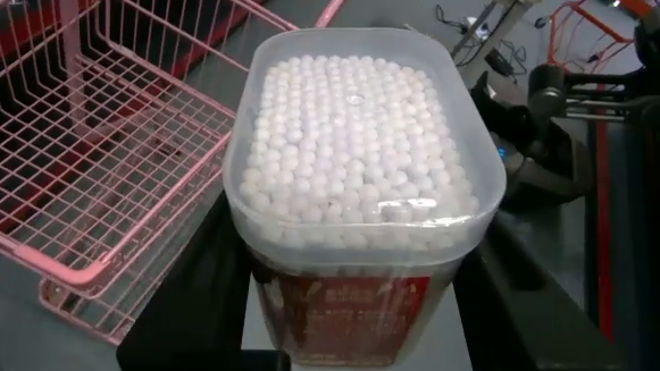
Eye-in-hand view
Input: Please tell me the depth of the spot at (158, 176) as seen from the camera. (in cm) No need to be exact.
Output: Its depth is about 119 cm.
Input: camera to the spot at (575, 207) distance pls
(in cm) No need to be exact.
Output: 180 cm or so.
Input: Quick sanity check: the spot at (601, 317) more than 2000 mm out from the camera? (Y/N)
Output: N.
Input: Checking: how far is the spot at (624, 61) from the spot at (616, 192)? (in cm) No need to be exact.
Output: ~133 cm
